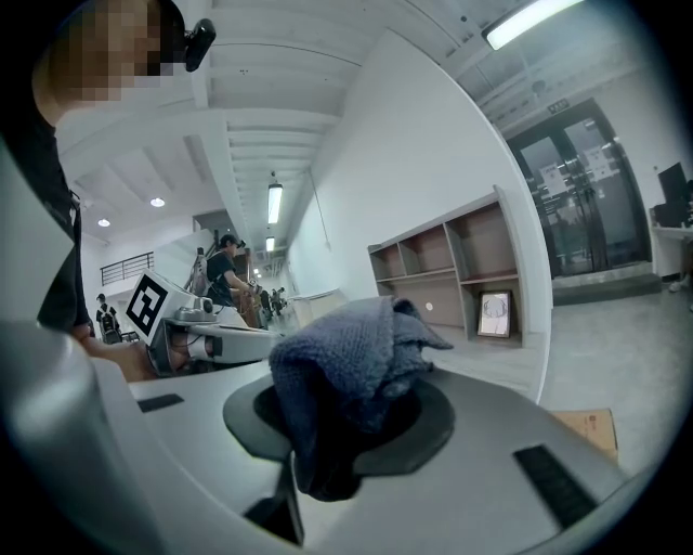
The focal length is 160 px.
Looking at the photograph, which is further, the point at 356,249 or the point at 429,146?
the point at 356,249

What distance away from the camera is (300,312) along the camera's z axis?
6.612 feet

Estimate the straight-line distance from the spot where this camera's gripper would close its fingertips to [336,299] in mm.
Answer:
1945

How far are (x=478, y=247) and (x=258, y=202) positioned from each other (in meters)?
3.25

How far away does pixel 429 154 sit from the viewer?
0.72m

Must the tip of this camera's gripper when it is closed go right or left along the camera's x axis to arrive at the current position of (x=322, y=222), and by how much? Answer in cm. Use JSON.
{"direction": "left", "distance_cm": 30.6}

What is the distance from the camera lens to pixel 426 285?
3.129 ft

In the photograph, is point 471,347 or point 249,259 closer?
point 471,347

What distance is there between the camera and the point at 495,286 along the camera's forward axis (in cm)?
59.3

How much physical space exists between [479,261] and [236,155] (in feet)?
8.49

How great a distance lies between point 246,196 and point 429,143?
9.290ft

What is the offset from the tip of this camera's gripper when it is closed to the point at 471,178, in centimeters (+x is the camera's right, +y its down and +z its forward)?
(58.9, -48.7, 47.2)

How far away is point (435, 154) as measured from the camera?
0.69 meters

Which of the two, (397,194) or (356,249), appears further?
(356,249)

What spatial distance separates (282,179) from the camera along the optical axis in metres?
2.35

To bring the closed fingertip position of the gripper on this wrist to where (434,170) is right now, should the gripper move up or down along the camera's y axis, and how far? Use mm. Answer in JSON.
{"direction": "up", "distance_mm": 601}

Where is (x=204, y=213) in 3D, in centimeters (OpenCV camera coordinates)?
(-444.5, -189.8, 407.5)

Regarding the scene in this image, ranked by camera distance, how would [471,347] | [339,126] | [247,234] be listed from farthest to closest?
[247,234] > [339,126] > [471,347]

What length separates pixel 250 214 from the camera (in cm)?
297.4

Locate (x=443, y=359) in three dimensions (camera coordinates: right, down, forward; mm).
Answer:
(403, 353, 565)

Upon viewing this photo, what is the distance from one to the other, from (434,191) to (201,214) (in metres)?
6.18

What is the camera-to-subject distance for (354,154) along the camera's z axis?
50.75 inches

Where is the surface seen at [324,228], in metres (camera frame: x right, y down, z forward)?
(-0.277, -0.609, 2.173)

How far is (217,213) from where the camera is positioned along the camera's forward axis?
4.33 meters

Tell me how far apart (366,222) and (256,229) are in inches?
132.85

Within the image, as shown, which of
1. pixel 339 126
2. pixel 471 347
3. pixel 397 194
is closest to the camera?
pixel 471 347

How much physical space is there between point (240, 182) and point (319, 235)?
4.903 ft
